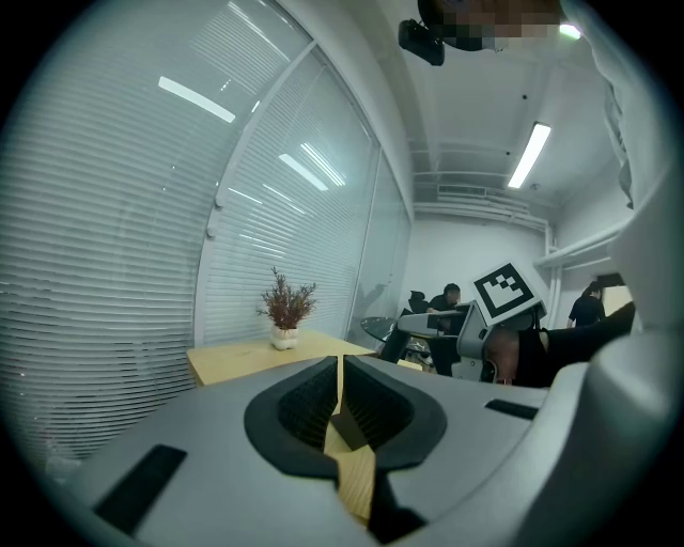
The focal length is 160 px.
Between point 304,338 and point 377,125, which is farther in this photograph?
point 377,125

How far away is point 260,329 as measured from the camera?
62.8 cm

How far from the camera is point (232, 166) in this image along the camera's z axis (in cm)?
41.6

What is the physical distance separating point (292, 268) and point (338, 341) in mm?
414

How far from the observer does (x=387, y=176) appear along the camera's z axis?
1669 millimetres

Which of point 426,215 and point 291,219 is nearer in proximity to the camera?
point 291,219

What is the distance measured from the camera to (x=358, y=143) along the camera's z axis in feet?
3.548

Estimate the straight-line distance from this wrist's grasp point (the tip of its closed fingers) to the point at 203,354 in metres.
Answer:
0.525

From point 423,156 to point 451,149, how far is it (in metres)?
0.523

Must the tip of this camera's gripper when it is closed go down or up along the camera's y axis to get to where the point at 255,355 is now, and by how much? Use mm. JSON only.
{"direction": "down", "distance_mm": 213}

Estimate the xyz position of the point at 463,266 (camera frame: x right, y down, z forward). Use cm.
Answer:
(240.4, -15.0, 275.0)

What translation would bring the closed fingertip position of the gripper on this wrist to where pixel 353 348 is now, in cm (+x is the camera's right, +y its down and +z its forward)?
(4.3, 28.2, 57.2)

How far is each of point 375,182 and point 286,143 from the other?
103.1 cm

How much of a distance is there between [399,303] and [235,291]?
10.089ft

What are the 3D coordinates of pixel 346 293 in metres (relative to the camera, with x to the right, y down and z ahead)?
(0.039, 0.149, 1.239)

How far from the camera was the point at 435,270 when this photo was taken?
296.0 centimetres

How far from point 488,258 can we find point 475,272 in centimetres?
44.6

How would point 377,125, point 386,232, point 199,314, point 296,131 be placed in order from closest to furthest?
point 199,314
point 296,131
point 377,125
point 386,232

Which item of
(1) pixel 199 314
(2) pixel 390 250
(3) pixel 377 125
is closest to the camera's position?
(1) pixel 199 314

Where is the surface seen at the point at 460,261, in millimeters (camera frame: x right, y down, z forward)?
(2356, -258, 2789)

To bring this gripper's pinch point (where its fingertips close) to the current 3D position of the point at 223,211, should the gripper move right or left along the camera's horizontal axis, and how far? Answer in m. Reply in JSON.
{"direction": "left", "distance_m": 0.398}

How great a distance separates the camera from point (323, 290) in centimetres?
97.8

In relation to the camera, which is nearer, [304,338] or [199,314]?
[199,314]

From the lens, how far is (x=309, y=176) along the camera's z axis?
0.739 metres

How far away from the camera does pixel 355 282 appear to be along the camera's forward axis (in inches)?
52.29

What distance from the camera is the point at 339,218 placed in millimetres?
1011

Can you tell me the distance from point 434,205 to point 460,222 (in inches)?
28.36
